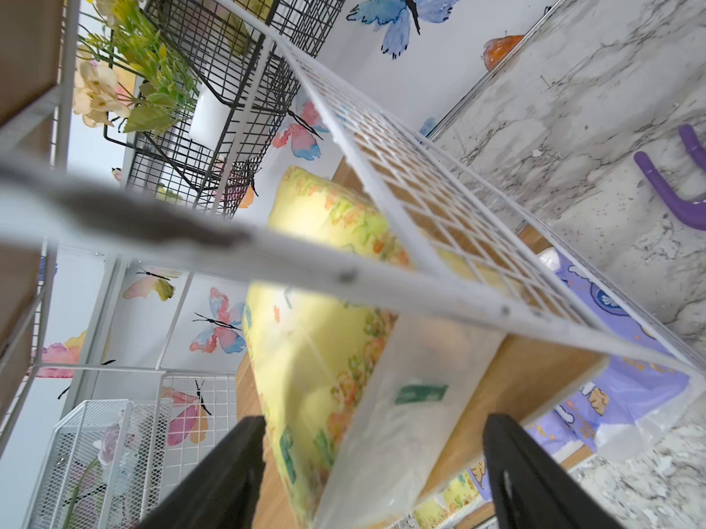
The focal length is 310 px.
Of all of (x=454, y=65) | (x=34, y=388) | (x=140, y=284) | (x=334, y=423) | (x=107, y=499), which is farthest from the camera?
(x=140, y=284)

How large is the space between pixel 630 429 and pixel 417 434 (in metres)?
0.222

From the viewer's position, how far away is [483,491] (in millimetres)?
271

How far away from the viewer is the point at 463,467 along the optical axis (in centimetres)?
11.0

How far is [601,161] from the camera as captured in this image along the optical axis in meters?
0.307

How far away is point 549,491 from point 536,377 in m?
0.035

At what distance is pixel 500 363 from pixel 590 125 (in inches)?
13.85

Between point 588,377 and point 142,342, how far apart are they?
722mm

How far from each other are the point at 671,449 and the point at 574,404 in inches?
2.98

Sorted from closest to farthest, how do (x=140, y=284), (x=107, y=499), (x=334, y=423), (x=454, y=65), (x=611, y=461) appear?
(x=334, y=423) → (x=611, y=461) → (x=107, y=499) → (x=454, y=65) → (x=140, y=284)

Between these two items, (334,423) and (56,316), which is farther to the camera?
(56,316)

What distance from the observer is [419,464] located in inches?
4.11

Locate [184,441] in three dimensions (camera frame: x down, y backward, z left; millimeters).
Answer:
(306, -583, 311)

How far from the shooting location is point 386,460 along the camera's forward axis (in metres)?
0.092

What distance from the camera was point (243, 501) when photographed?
0.084 meters

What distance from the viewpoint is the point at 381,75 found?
45.7 centimetres

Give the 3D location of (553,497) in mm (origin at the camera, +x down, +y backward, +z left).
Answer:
(45, -62, -42)

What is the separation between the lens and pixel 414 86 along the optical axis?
1.558 feet

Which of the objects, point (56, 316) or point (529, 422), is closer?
point (529, 422)

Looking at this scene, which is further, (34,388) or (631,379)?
(34,388)

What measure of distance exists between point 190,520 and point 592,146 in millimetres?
420

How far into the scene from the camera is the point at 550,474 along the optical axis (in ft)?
0.220

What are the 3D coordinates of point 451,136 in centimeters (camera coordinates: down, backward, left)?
(-19.2, -48.6, -16.1)
